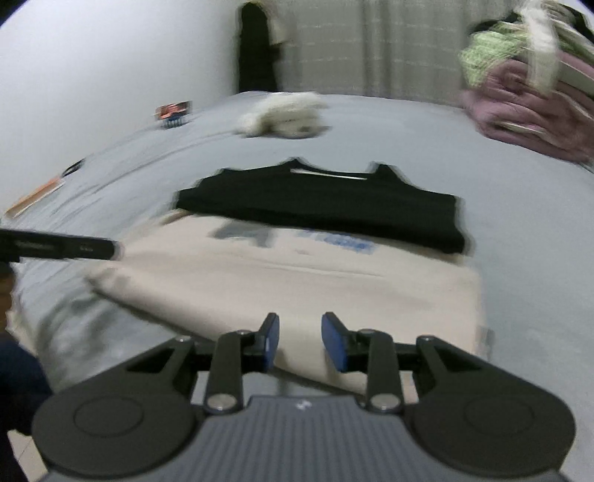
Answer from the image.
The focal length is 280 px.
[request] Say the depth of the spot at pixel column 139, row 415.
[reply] Around 4.5 cm.
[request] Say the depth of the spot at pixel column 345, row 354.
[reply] Around 9.2 cm.
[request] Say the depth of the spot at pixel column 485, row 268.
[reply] Around 23.4 cm.
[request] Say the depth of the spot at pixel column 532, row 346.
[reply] Around 15.8 cm.
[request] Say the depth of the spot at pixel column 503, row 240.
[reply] Around 26.8 cm.
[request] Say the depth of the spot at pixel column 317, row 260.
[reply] Around 25.6 cm.
